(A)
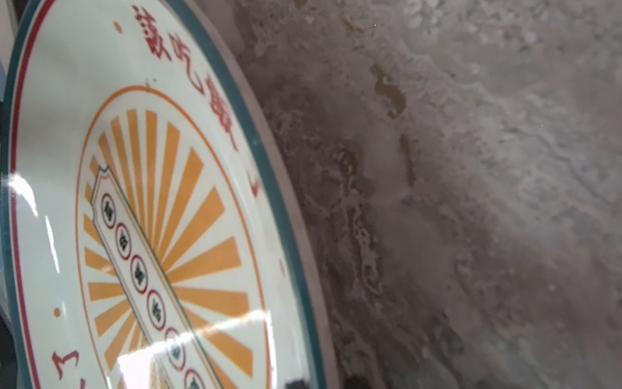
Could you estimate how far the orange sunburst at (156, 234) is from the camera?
16.1 centimetres.
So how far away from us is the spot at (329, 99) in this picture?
11.4 centimetres.
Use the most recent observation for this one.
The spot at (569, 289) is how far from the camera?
8.8 centimetres.
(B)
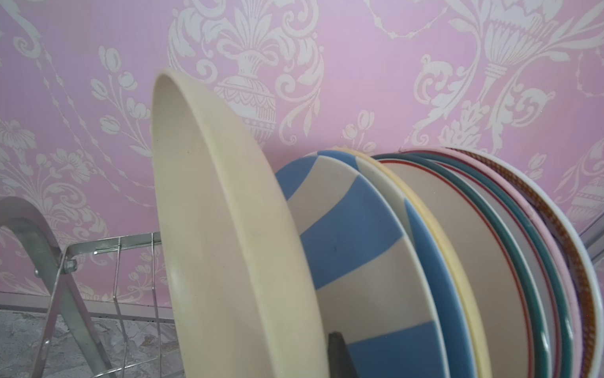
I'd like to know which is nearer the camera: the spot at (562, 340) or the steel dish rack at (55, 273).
The spot at (562, 340).
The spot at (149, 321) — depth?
50.2 centimetres.
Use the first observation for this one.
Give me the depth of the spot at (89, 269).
20.0 centimetres.
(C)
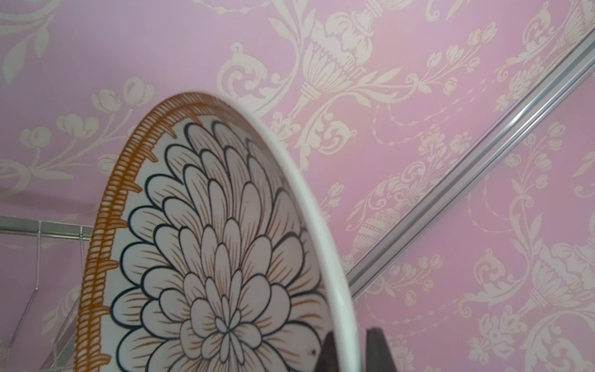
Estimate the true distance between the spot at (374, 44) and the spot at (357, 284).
42.3 centimetres.
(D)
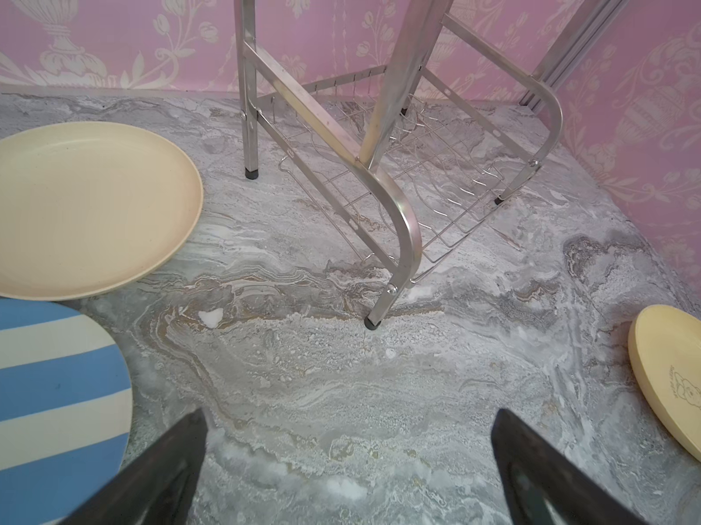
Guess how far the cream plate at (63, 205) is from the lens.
28.7 centimetres.
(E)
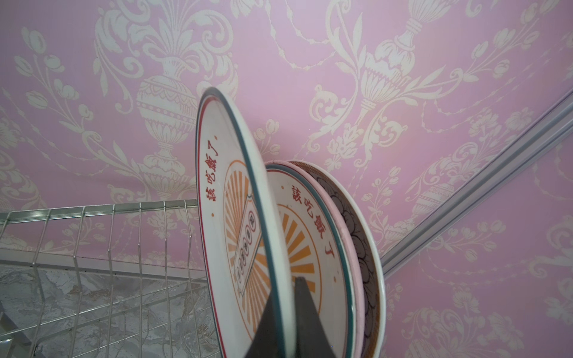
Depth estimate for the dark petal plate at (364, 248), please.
14.4 centimetres.
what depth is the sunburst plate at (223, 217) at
17.1 centimetres.
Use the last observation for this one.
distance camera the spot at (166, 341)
40.2 centimetres.
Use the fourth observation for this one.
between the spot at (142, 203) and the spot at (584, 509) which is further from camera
The spot at (142, 203).
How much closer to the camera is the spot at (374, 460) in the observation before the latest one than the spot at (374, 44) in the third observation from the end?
7.5 centimetres.
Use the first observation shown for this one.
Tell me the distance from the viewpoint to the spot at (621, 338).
8.4 centimetres.
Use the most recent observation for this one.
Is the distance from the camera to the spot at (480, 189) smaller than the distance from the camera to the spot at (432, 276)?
Yes.
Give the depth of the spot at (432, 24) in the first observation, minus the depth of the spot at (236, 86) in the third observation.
-22.4 centimetres.
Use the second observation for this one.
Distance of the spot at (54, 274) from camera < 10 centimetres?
No.
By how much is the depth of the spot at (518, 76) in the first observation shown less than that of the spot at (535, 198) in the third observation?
35.8 centimetres.
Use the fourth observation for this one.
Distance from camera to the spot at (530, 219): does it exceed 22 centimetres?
Yes.
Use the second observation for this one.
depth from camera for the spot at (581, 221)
43.3 centimetres.
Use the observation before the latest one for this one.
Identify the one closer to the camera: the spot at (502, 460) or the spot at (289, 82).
The spot at (502, 460).
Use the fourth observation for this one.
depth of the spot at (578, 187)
56.9 centimetres.
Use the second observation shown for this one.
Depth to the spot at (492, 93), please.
31.8 centimetres.
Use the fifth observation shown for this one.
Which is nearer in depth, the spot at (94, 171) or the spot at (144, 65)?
The spot at (144, 65).
